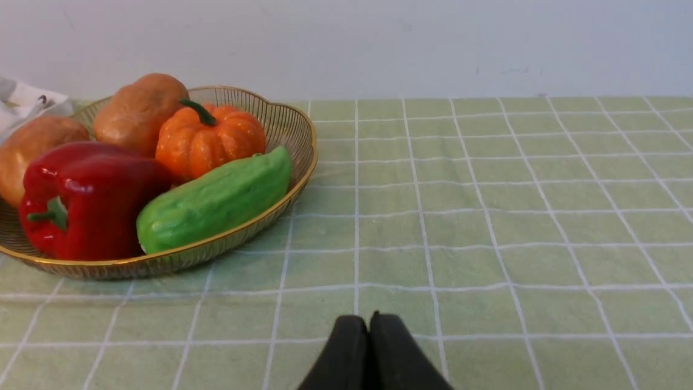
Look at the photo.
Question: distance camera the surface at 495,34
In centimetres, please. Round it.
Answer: I'd say 58 cm.

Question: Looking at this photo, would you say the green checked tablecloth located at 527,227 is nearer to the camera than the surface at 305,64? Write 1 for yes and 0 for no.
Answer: 1

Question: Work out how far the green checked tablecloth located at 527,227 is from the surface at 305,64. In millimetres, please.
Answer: The distance is about 306 mm.

